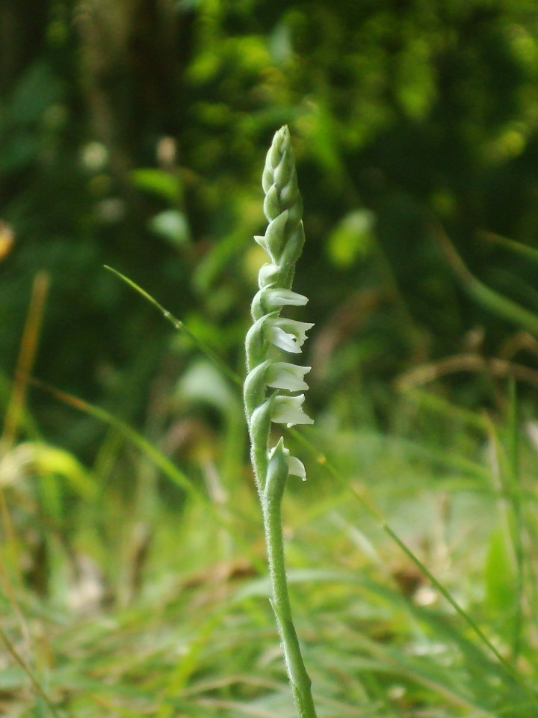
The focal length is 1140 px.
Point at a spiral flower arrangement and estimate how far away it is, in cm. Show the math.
Location: (271, 321)
Edges: (271, 488), (286, 126)
Span in the image = √((286 - 271)² + (488 - 126)²) = 362 px
Actual span ≈ 6.0 cm
Depth = focal length × actual span / span in the image = 1140 × 6.0 / 362 = 18.9 cm
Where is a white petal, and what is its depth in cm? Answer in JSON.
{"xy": [287, 376], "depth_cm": 18.6}
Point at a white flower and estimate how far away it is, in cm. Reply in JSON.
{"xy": [288, 333], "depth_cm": 18.8}
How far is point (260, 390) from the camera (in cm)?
18.7
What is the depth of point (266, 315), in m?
0.19
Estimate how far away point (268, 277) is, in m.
0.19
